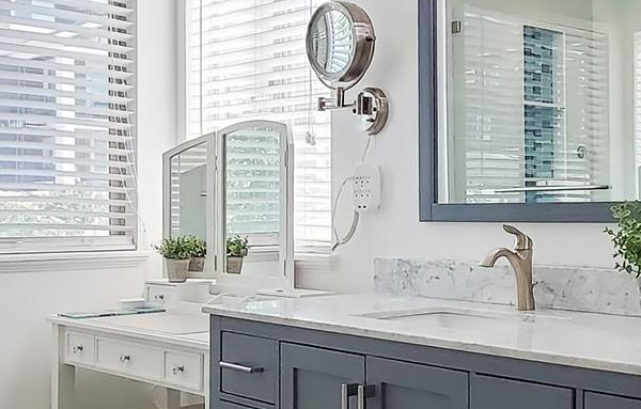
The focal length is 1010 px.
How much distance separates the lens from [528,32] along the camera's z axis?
2549mm

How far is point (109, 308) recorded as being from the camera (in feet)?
12.2

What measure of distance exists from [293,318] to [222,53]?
1.69 m

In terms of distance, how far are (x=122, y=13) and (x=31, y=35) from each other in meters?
0.38

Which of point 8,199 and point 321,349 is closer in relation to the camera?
point 321,349

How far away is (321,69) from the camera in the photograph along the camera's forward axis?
10.2ft

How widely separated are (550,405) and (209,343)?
1.15 metres

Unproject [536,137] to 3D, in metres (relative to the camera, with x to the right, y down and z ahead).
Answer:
(0.55, -0.17, 2.52)

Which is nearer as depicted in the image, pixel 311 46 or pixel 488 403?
pixel 488 403

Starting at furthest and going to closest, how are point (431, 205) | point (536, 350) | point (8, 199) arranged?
point (8, 199)
point (431, 205)
point (536, 350)

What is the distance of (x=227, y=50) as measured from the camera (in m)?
3.74

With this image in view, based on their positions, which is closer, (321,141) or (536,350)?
(536,350)

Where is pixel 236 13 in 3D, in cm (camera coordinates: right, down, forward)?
(-30, -69, 370)

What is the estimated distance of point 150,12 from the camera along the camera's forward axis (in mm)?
3937

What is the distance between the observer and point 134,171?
12.7ft

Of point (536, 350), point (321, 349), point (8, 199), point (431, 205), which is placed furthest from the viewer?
point (8, 199)

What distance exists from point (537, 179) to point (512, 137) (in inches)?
5.7

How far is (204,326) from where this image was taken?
3210 millimetres

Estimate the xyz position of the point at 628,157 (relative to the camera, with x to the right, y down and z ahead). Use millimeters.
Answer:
(715, -109, 2282)

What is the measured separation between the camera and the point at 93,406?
375 cm

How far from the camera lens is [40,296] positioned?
363 cm

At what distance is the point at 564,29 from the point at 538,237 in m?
0.53

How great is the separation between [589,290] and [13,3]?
2286 mm
